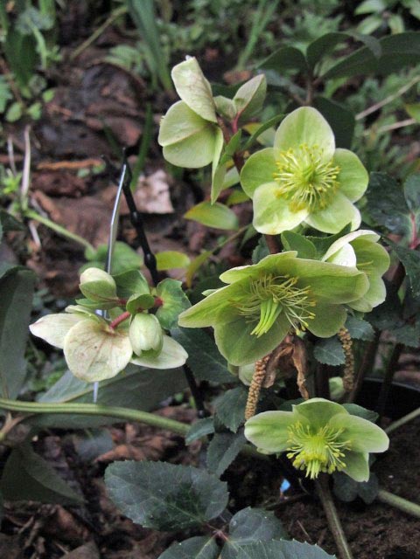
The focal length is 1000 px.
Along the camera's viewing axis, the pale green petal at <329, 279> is 34.4 centimetres out.
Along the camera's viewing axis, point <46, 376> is 57.4 centimetres out.
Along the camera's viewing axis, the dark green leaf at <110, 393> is 44.9 centimetres out.
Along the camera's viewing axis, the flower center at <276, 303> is 35.1 centimetres out.
